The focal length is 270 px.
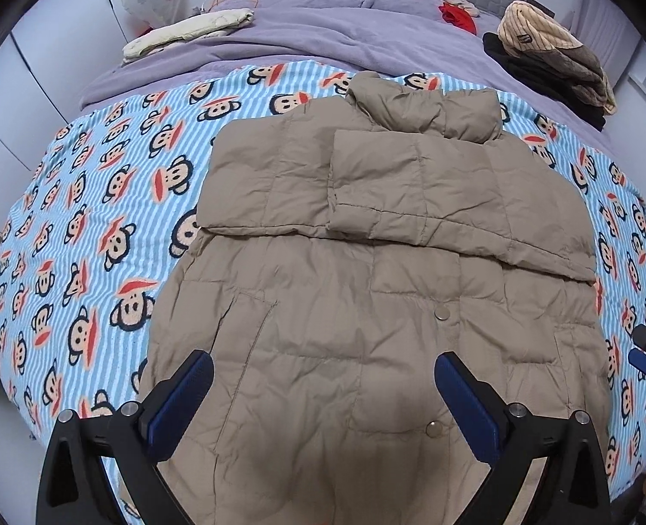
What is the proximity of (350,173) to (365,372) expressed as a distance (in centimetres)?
19.7

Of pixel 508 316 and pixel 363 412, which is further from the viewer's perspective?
pixel 508 316

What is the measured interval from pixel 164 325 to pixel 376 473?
0.755 ft

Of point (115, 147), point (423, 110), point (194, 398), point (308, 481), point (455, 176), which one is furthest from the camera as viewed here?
point (115, 147)

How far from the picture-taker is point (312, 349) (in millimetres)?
208

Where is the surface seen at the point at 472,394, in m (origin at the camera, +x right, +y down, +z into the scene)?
(0.051, 0.044, 0.071)

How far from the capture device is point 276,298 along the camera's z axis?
23.5 cm

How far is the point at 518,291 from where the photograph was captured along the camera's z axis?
22.4 centimetres

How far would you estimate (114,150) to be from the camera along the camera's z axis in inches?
14.87

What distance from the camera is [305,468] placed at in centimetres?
16.5

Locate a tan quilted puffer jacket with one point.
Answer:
(363, 256)

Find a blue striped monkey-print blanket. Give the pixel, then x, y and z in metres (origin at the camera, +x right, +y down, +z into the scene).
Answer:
[105, 205], at (-0.359, -0.100, 0.324)

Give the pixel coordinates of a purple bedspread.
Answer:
(302, 30)

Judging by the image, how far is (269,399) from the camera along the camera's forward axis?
0.198 meters

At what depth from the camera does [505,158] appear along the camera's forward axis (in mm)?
264

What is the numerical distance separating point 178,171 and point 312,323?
0.974 feet

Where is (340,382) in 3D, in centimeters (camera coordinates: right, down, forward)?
(1.5, 9.7, 20.1)

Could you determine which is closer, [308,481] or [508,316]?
[308,481]

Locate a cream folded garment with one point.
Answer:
(191, 30)

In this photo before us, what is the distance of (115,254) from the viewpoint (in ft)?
0.952

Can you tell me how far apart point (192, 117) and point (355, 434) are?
1.690ft
